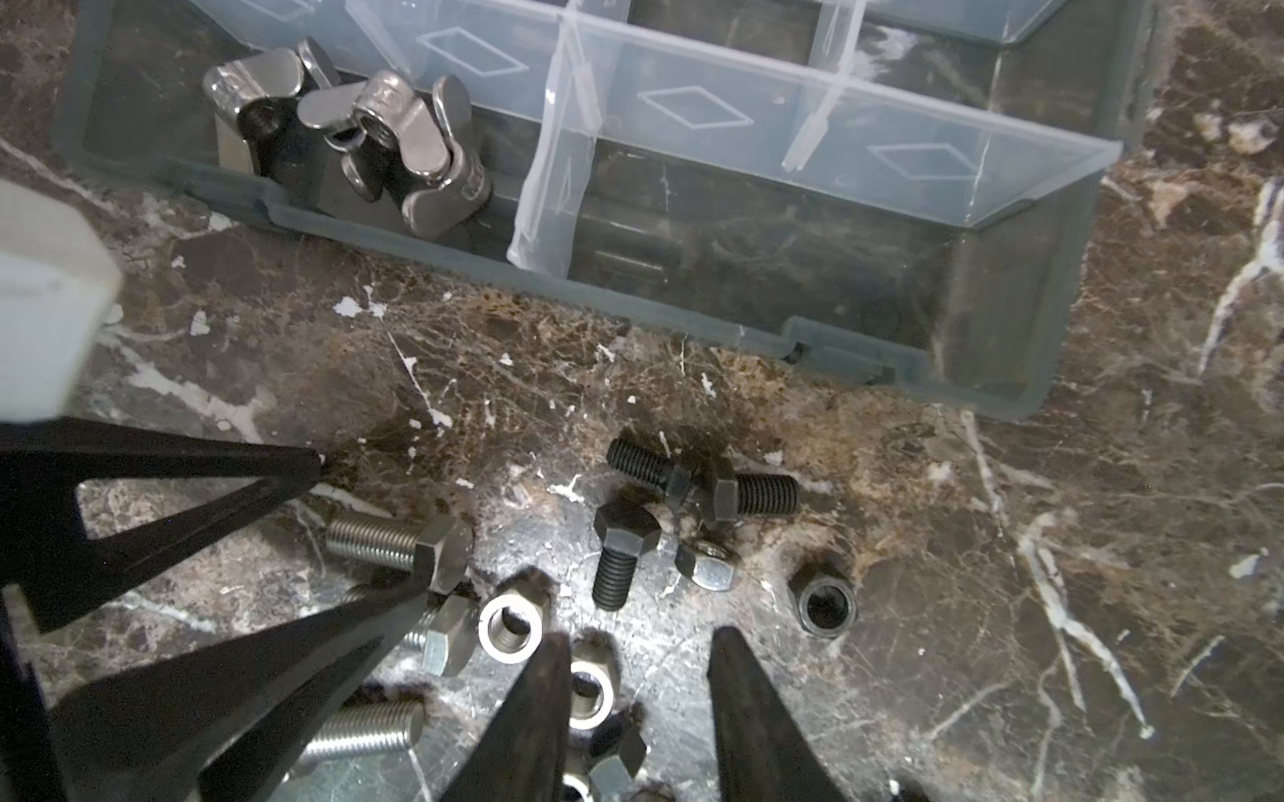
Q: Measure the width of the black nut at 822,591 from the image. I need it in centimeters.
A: 2.2 cm, roughly.
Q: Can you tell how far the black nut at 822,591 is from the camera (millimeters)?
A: The camera is 166 mm from the black nut at 822,591.
